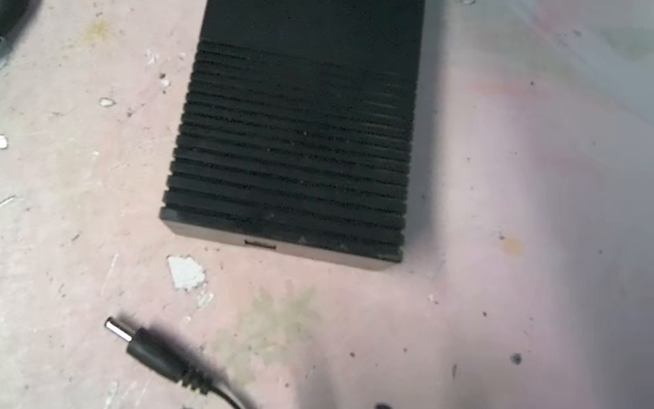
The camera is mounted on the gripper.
Compute the norm of the vector from the spot at pixel (x=570, y=369) to the spot at pixel (x=503, y=1). I need it in inches.
=> roughly 4.8 in
Guess how far the spot at pixel (x=46, y=76) is from the lens. I need it in inches.
=> roughly 5.7 in
Need depth of the spot at pixel (x=121, y=367) from the camera. I need it in inches.
=> roughly 5.3 in
depth from camera for the spot at pixel (x=503, y=1)
I need it in inches.
=> roughly 6.9 in
How far back from the lens is the spot at pixel (x=611, y=264) in inches?
=> roughly 6.5 in
depth of the spot at pixel (x=570, y=369)
I need it in inches.
=> roughly 6.2 in
what is distance of the spot at pixel (x=346, y=51) to the camera
I need it in inches.
=> roughly 5.3 in
